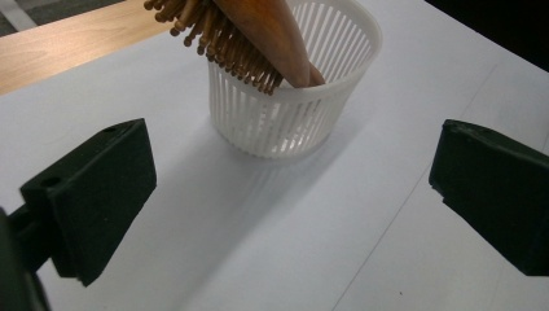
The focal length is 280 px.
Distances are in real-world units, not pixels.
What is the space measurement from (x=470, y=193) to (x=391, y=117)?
246mm

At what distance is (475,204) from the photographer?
0.076 m

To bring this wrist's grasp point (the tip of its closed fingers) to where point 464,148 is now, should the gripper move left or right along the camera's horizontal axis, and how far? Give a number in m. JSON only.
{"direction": "right", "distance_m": 0.048}

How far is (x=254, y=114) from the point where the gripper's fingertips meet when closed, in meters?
0.089

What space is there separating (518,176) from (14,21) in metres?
1.454

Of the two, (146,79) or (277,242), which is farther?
(146,79)

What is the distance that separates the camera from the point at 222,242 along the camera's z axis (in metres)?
0.201

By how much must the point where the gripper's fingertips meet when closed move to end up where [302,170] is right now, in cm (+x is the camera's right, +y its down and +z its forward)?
(2.0, 1.8, 13.9)

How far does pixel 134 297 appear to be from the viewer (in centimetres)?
17.3

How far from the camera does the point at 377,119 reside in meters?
0.299

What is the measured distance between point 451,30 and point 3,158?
564 mm

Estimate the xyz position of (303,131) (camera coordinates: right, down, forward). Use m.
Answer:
(0.022, -0.018, 0.213)

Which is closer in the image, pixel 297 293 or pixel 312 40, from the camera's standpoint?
pixel 297 293

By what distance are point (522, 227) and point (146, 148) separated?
0.100 meters

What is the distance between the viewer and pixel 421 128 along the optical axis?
305mm

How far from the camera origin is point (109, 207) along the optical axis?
0.223 feet

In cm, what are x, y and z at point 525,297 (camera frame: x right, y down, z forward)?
(20.0, 11.3, 22.4)

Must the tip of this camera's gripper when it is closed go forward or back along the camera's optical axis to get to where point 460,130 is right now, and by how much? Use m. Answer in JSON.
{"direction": "back", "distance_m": 0.029}

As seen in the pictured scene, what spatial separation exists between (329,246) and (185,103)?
179 mm

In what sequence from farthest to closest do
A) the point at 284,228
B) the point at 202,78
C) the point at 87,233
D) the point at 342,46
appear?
1. the point at 202,78
2. the point at 342,46
3. the point at 284,228
4. the point at 87,233

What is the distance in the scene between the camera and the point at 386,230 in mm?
232

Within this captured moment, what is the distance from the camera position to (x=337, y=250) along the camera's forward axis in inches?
8.47

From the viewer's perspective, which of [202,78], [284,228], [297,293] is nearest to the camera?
[297,293]

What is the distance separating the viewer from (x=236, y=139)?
9.03 inches

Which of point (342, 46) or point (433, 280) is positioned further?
point (342, 46)

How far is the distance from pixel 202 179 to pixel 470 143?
7.34 inches

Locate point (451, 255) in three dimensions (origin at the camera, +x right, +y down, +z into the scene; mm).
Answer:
(146, 83, 231)
